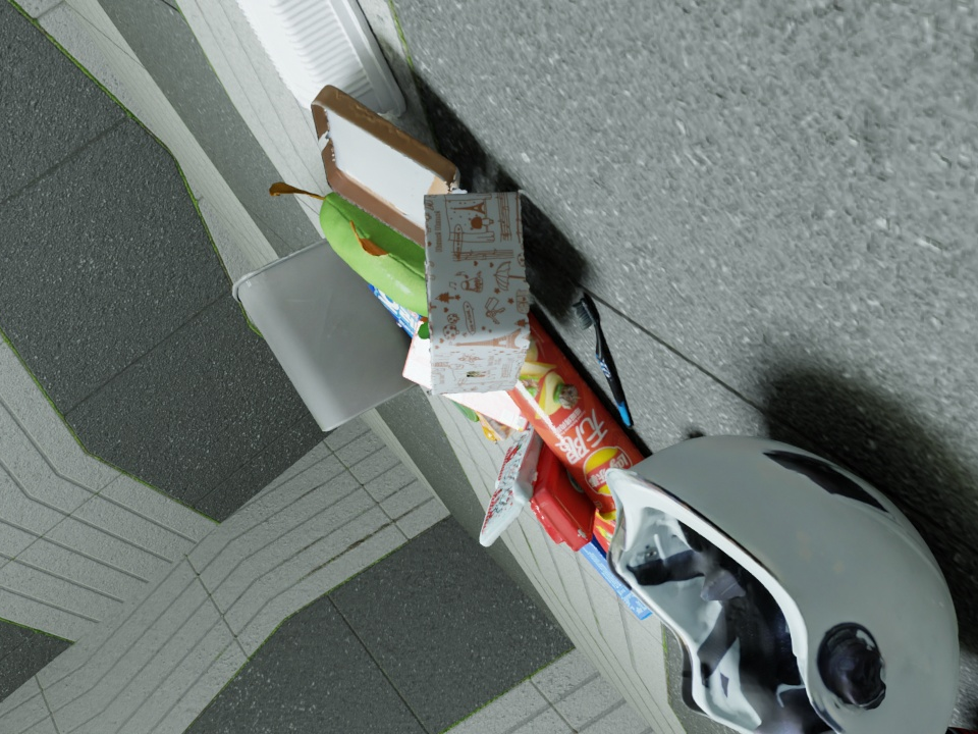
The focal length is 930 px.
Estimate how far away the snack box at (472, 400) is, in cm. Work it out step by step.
Opposite edges: (406, 358), (527, 423)
Real size parallel to the image plane ≈ 15.0 cm
Size in the image = √((527 − 406)² + (423 − 358)²) = 137 px
Distance = focal length × real size / size in the image = 930 × 15.0 / 137 = 101.8 cm
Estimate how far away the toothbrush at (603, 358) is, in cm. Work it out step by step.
Opposite edges: (579, 296), (633, 423)
Real size parallel to the image plane ≈ 12.1 cm
Size in the image = √((633 − 579)² + (423 − 296)²) = 138 px
Distance = focal length × real size / size in the image = 930 × 12.1 / 138 = 81.5 cm
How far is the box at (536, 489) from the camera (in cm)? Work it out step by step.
Opposite edges: (523, 431), (578, 550)
Real size parallel to the image plane ≈ 13.7 cm
Size in the image = √((578 − 523)² + (550 − 431)²) = 131 px
Distance = focal length × real size / size in the image = 930 × 13.7 / 131 = 97.3 cm
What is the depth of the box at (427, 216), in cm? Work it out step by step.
Opposite edges: (331, 85), (487, 391)
Real size parallel to the image plane ≈ 29.1 cm
Size in the image = √((487 − 331)² + (391 − 85)²) = 343 px
Distance = focal length × real size / size in the image = 930 × 29.1 / 343 = 78.9 cm
